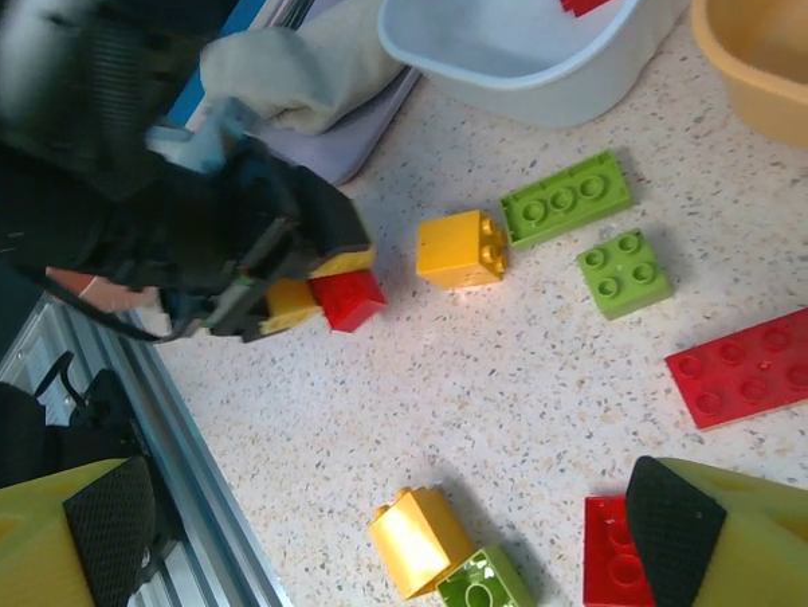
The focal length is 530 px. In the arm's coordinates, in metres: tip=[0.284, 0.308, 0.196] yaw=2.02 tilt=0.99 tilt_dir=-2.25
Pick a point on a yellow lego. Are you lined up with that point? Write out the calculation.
Yellow lego: at (412, 540)
Going straight down, the gripper lands at: (609, 498)
Error right in the picture: about -0.088 m
Error up in the picture: about -0.017 m
Picture right, in the arm's axes = (cos(yaw), sin(yaw)) = (cos(2.02), sin(2.02)) = (-0.434, 0.901)
Picture up, in the arm's axes = (-sin(yaw), cos(yaw)) = (-0.901, -0.434)
Move = error right * picture right + error up * picture up = -0.088 * (-0.434, 0.901) + (-0.017) * (-0.901, -0.434) = (0.054, -0.072) m
Target = tip + move = (0.284, 0.308) + (0.054, -0.072) = (0.338, 0.236) m
Distance to move = sqrt(0.054^2 + (-0.072)^2) = 0.090 m
Lined up (within 0.02 m)? 0.090 >= 0.02, so no
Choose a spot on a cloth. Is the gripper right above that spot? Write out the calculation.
Cloth: at (298, 77)
Going straight down, the gripper lands at: (609, 498)
Error right in the picture: about -0.168 m
Error up in the picture: about 0.305 m
Picture right, in the arm's axes = (cos(yaw), sin(yaw)) = (cos(2.02), sin(2.02)) = (-0.434, 0.901)
Picture up, in the arm's axes = (-sin(yaw), cos(yaw)) = (-0.901, -0.434)
Move = error right * picture right + error up * picture up = -0.168 * (-0.434, 0.901) + 0.305 * (-0.901, -0.434) = (-0.202, -0.284) m
Target = tip + move = (0.284, 0.308) + (-0.202, -0.284) = (0.082, 0.024) m
Distance to move = sqrt((-0.202)^2 + (-0.284)^2) = 0.349 m
Lined up (within 0.02 m)? 0.349 >= 0.02, so no
